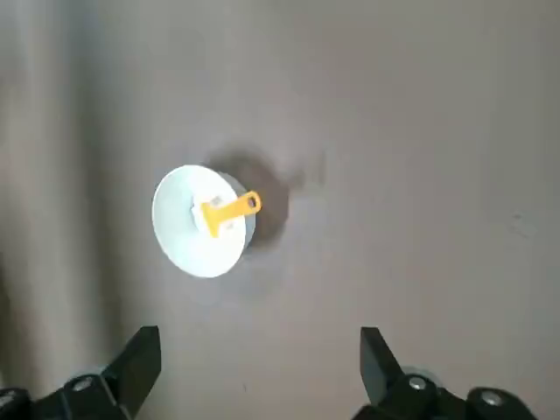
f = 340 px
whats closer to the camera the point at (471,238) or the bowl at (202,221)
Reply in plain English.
Out of the point at (471,238) and the bowl at (202,221), closest to the camera is the point at (471,238).
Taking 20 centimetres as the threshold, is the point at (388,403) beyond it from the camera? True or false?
False
